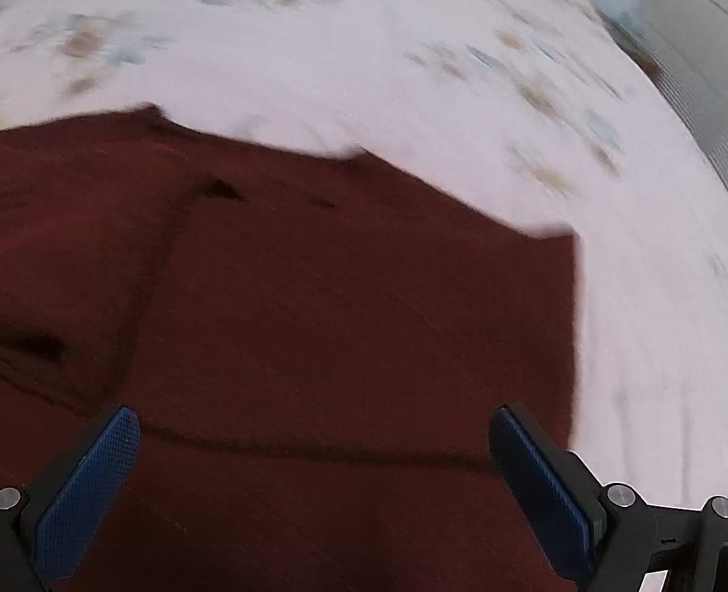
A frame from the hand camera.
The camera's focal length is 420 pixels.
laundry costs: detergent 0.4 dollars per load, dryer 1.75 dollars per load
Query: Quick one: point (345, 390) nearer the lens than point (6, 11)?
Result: yes
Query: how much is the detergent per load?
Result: 0.4 dollars
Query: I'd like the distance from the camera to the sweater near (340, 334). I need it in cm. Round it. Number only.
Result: 23
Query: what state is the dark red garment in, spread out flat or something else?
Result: it's partly folded over on itself.
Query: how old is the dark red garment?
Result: can't tell from the photo
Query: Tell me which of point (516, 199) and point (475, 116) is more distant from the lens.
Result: point (475, 116)
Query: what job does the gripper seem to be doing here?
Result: looks like folding clothes
